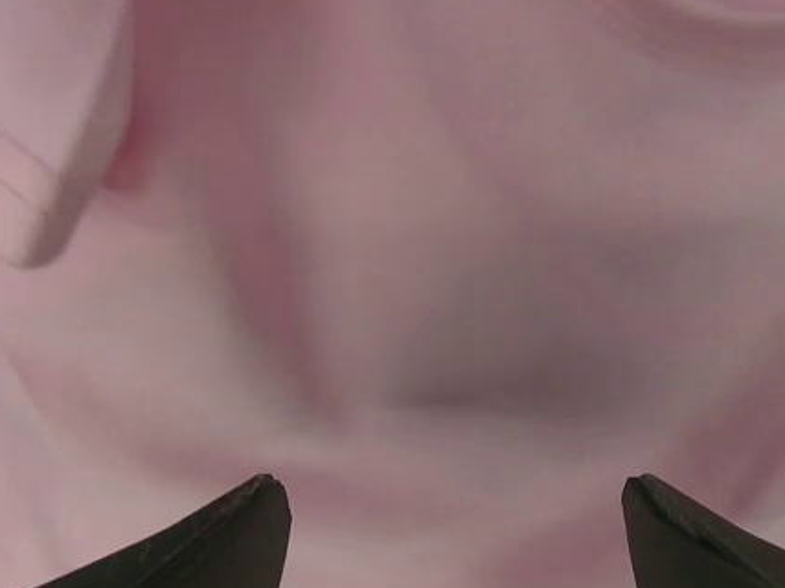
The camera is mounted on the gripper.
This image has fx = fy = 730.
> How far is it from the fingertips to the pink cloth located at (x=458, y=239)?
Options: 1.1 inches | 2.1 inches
2.1 inches
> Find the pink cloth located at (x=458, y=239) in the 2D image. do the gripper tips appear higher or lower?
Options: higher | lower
lower
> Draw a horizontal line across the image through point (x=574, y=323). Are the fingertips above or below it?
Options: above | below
below
